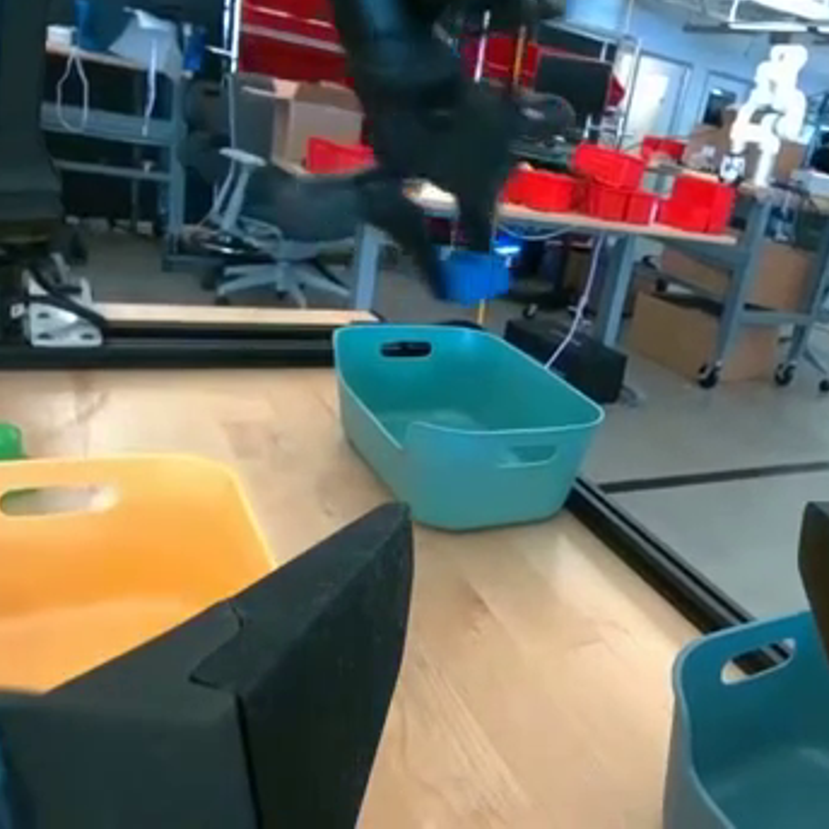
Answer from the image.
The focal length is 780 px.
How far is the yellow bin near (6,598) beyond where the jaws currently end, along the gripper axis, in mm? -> 184
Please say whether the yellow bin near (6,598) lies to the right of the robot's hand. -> no
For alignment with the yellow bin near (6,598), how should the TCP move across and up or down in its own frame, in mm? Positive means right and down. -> (-237, 141)
